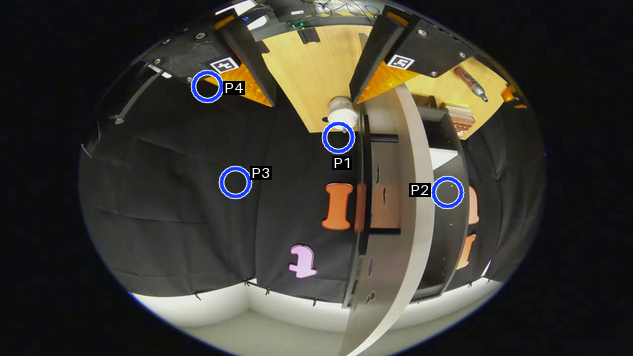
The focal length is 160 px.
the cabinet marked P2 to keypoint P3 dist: 1072 mm
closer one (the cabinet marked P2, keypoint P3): the cabinet marked P2
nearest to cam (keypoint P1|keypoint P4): keypoint P4
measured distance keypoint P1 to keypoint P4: 871 mm
